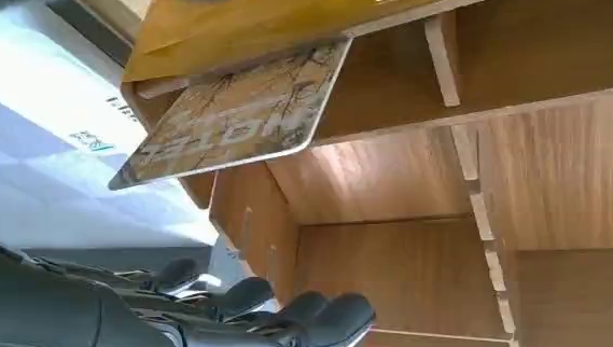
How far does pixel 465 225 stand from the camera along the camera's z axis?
0.211 metres

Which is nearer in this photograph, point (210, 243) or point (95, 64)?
point (95, 64)

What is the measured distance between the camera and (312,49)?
12.4cm

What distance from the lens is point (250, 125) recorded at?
0.337 feet

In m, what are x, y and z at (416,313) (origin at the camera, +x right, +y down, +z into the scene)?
(0.045, 0.059, 0.201)

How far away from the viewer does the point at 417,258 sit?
8.41 inches

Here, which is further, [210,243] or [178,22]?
[210,243]

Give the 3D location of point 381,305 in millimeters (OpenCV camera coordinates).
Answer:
(32, 58, 210)

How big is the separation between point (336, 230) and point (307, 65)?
0.134 meters

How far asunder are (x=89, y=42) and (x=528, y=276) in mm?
223

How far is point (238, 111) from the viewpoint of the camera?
0.113 m

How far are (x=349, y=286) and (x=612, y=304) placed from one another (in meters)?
0.103

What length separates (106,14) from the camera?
0.215 m

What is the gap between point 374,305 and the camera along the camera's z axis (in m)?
0.211

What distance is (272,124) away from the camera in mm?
99

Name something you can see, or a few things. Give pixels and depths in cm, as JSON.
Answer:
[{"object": "card", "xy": [237, 119], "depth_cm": 10.9}]

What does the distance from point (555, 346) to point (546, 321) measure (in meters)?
0.010
